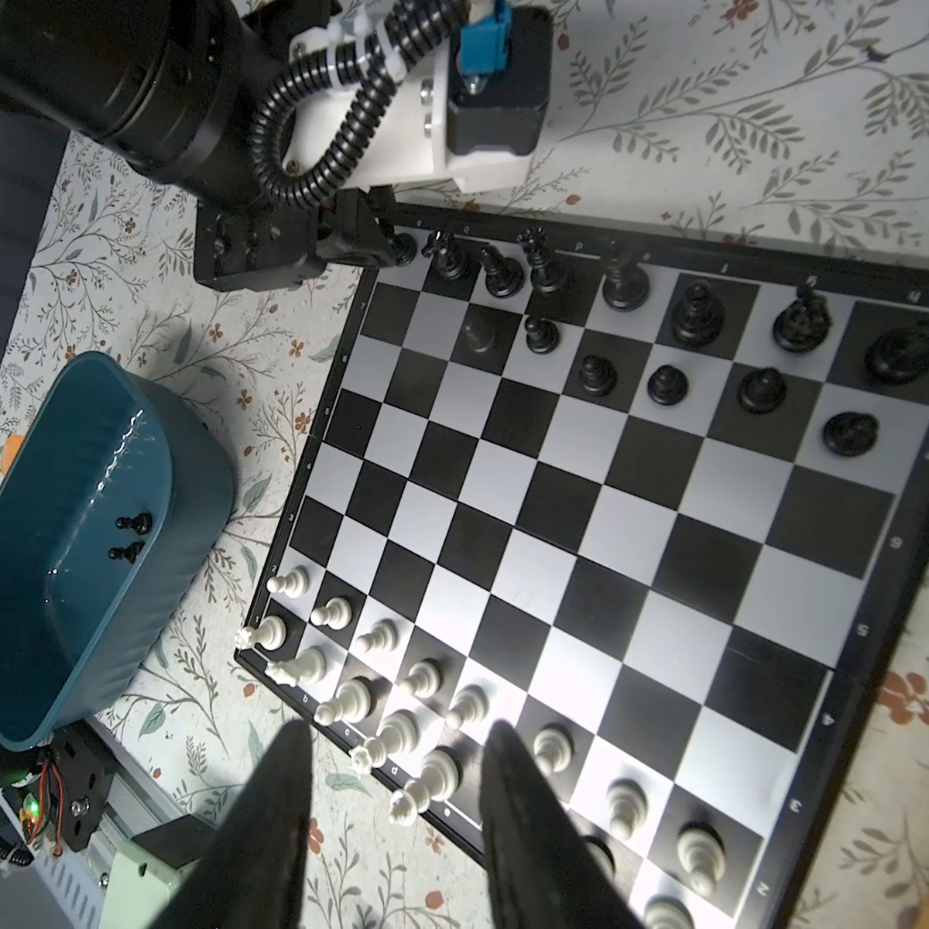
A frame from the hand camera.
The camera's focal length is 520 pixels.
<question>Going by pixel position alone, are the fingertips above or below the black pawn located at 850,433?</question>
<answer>In the photo, the fingertips are below the black pawn located at 850,433.</answer>
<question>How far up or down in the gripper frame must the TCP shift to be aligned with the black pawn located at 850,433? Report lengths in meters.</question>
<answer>In the gripper's frame, the black pawn located at 850,433 sits relative to its pointing line, up or down, at 0.009 m up.</answer>
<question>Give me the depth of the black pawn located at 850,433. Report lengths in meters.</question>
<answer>Relative to the camera, the black pawn located at 850,433 sits at a depth of 0.185 m.</answer>
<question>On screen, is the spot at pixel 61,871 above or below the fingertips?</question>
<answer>In the picture, the spot at pixel 61,871 is below the fingertips.</answer>
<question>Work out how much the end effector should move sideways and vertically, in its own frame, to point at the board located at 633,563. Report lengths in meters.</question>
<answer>The sideways and vertical offset from the gripper's axis to the board located at 633,563 is 0.104 m right and 0.055 m down.</answer>
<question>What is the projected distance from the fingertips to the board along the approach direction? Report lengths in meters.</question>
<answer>Along the gripper's pointing direction, the board lies ahead of the fingertips by 0.120 m.</answer>
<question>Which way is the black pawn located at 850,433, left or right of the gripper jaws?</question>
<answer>Relative to the end effector, the black pawn located at 850,433 falls on the right.</answer>
